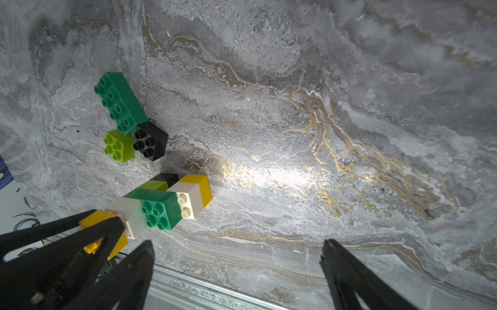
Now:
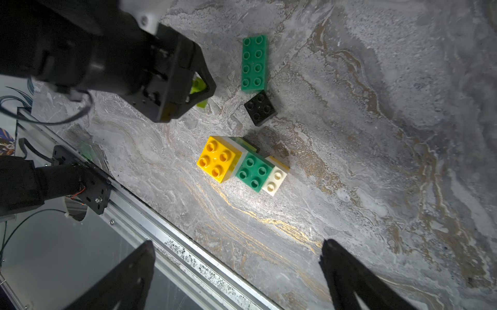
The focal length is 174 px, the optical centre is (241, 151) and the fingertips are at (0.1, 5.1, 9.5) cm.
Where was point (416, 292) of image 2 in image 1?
[379, 246]
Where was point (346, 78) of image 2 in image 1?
[195, 65]
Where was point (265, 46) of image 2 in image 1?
[113, 82]
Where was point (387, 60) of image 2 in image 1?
[215, 20]
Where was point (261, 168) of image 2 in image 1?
[156, 210]
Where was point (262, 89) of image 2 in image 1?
[135, 126]
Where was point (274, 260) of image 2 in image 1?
[246, 265]
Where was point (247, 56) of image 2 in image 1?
[105, 103]
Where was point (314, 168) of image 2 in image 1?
[225, 169]
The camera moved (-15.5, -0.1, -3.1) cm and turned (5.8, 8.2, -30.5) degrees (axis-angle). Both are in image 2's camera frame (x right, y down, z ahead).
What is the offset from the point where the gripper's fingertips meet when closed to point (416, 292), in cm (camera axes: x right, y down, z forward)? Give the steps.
Match in image 1: (379, 246)
Lens distortion: small
Corrected for the turn = (379, 246) rotated by (-5.8, -8.2, 30.5) degrees = (283, 313)
Shift in x = 283 − 416 = -133 px
Pixels from centre = 283 − 241 = 42 px
Depth = (focal length × move right − pixels from centre × move ahead) ÷ shift = (174 × (-15.5) − 42 × (-3.1)) ÷ (-133) = (-2697 − (-130.2)) ÷ (-133) = -2566.8 ÷ (-133) = 19.3 cm
Right of the camera ≈ 19.5 cm
Down from the camera ≈ 14.7 cm
Offset = (right, down, depth) − fingertips = (19.5, 14.7, 19.3) − (0.1, 5.1, 9.5) = (19.4, 9.6, 9.8) cm
Between the fingers? no
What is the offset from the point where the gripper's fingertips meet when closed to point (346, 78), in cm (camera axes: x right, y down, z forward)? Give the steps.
Match in image 1: (195, 65)
Lens distortion: small
Corrected for the turn = (195, 65) rotated by (-5.8, -8.2, 30.5) degrees = (217, 66)
Shift in x = 217 − 346 = -129 px
Pixels from centre = 217 − 241 = -24 px
Depth = (focal length × move right − pixels from centre × move ahead) ÷ shift = (174 × (-15.5) − (-24) × (-3.1)) ÷ (-129) = (-2697 − 74.4) ÷ (-129) = -2771.4 ÷ (-129) = 21.5 cm
Right of the camera ≈ 13.1 cm
Down from the camera ≈ -8.4 cm
Offset = (right, down, depth) − fingertips = (13.1, -8.4, 21.5) − (0.1, 5.1, 9.5) = (13.0, -13.5, 12.0) cm
Between the fingers? no
